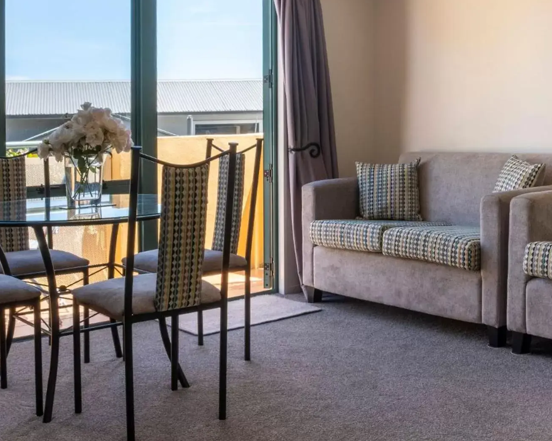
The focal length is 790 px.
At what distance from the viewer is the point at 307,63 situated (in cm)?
501

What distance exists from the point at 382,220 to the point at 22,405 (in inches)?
98.9

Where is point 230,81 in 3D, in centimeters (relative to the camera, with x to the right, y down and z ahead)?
(-29, -89, 502)

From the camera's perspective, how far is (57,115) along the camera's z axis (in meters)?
4.21

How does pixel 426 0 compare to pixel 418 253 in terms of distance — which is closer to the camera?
pixel 418 253

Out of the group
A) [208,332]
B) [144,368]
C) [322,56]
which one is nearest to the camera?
[144,368]

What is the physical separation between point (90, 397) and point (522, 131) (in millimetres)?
3004

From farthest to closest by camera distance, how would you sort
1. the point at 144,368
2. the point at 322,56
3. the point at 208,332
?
the point at 322,56, the point at 208,332, the point at 144,368

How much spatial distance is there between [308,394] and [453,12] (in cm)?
291

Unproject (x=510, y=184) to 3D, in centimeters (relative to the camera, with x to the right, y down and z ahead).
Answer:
(124, -20, 430)

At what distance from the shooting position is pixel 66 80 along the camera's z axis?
424cm

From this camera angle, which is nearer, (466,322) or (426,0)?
(466,322)

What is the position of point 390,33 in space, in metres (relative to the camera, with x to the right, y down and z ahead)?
(0.79, -1.29, 5.47)

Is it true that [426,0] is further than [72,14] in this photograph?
Yes

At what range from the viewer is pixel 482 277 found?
3916mm

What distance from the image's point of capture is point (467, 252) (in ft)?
12.9

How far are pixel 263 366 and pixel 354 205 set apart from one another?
5.46 ft

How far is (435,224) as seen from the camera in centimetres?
465

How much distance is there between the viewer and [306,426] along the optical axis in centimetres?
289

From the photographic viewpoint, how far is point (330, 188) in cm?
482

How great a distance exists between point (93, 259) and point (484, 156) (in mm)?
2355

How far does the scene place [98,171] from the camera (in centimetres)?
330

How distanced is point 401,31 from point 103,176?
2.30 meters
